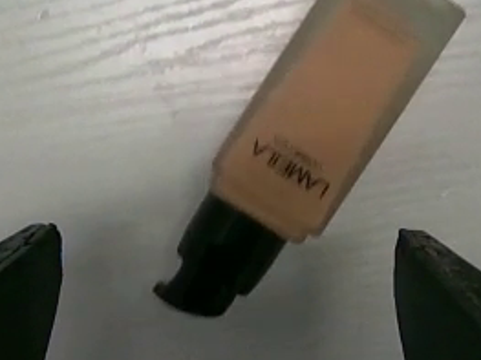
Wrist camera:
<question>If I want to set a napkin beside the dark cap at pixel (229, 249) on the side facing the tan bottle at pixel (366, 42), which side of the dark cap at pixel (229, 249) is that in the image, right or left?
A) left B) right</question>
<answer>B)</answer>
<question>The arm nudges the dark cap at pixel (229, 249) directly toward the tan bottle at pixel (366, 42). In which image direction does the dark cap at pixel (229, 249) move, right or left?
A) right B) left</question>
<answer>A)</answer>
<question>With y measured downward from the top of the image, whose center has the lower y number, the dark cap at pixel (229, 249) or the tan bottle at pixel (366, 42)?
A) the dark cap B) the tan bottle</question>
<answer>B)</answer>
